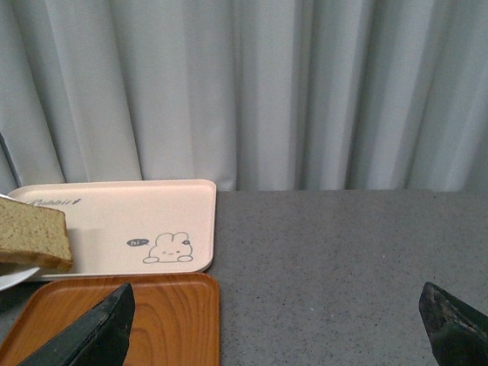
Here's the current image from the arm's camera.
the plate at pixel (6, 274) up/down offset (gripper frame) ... down 20.5 cm
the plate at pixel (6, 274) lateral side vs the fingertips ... left
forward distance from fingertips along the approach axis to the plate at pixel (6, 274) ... 24.8 cm
